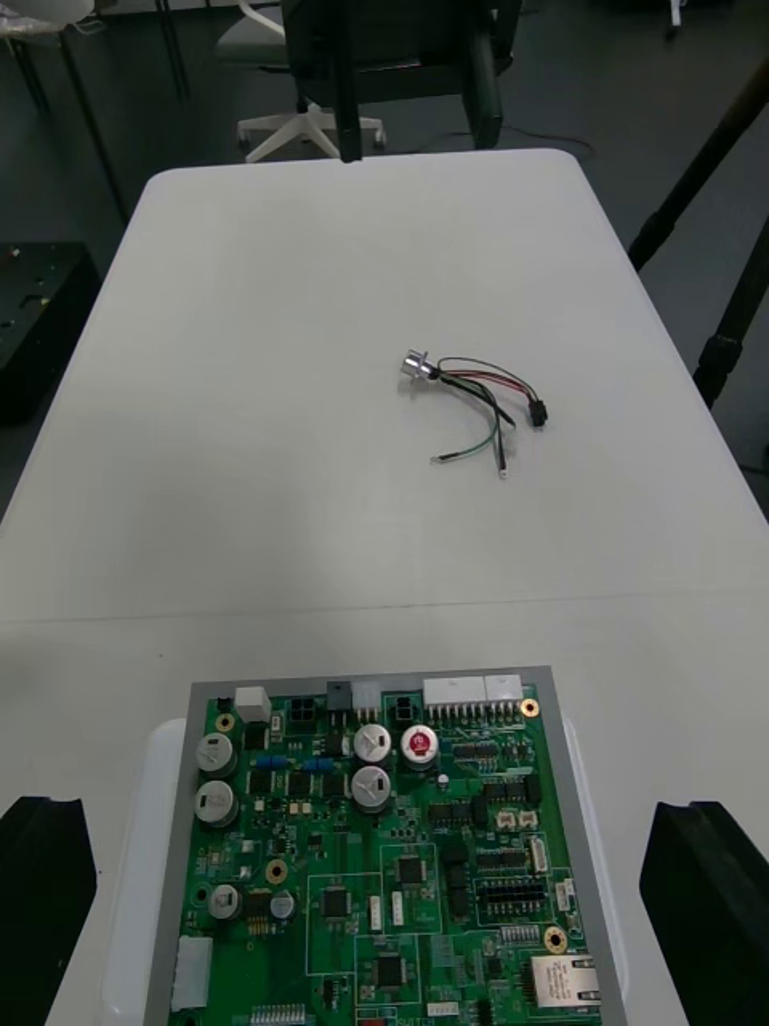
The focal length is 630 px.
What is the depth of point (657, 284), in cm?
215.6
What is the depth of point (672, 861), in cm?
9.1
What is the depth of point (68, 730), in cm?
47.5
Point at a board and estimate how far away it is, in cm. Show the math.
Position in the image: (465, 885)
Edges: (189, 854), (567, 854)
Size in pixels = 567 - 189 = 378 px
Real size ≈ 17.2 cm
Distance = focal length × real size / size in pixels = 630 × 17.2 / 378 = 28.7 cm
